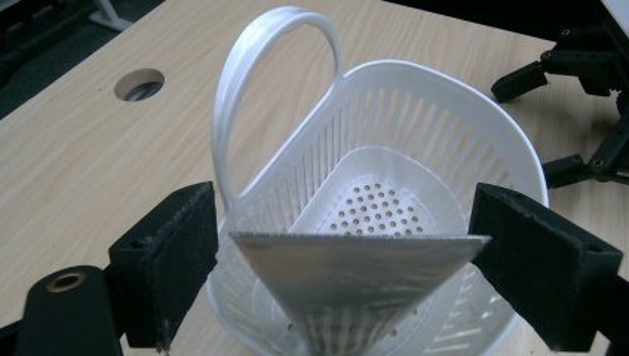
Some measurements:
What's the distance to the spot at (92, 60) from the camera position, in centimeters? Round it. 35
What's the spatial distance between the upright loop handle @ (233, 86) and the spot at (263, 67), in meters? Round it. 0.25
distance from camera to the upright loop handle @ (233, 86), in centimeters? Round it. 10
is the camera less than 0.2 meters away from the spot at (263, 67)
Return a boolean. false
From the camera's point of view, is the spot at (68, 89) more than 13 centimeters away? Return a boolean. true
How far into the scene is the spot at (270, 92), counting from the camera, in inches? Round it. 12
